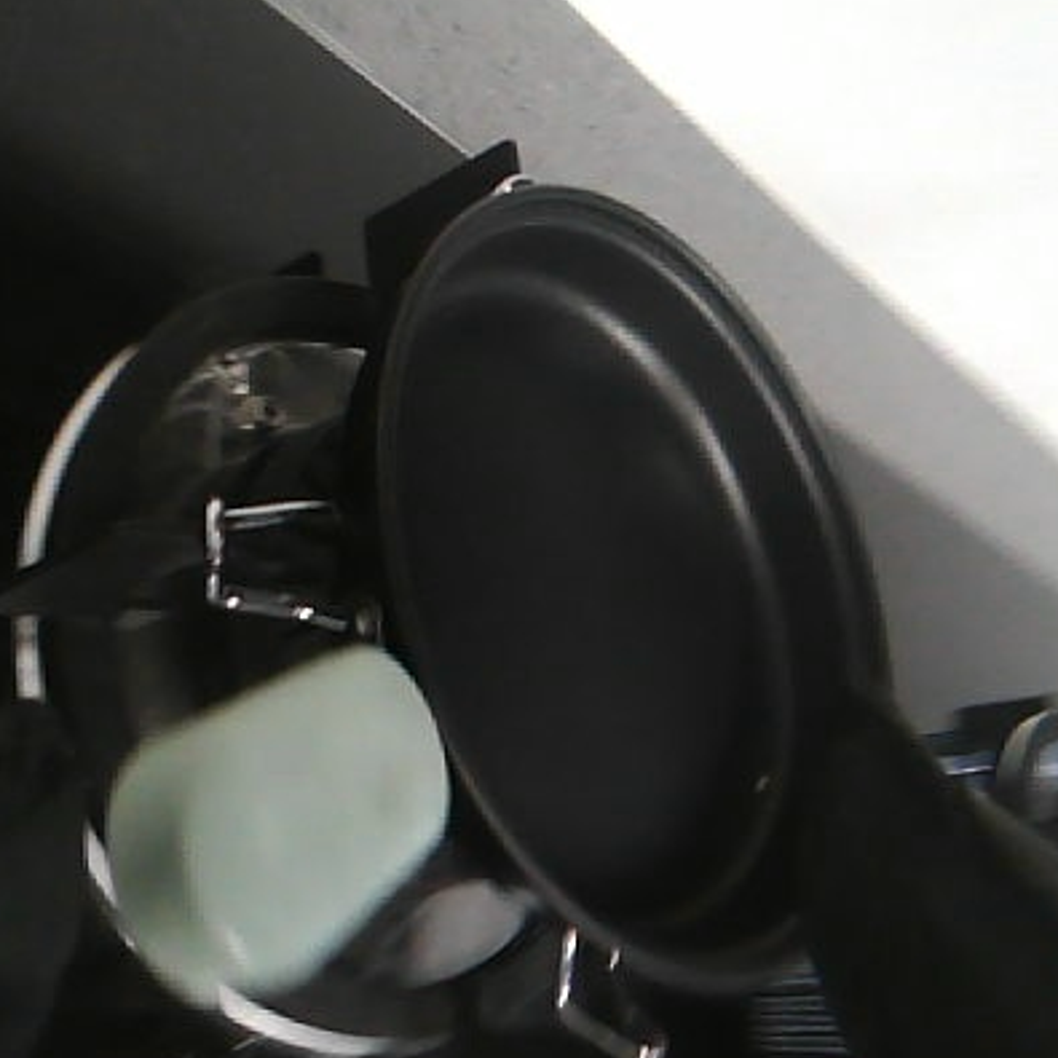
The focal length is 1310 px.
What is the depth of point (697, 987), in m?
0.250
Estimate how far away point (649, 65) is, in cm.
50.9
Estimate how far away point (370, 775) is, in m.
0.177
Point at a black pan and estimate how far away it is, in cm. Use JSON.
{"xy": [633, 612], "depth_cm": 30.3}
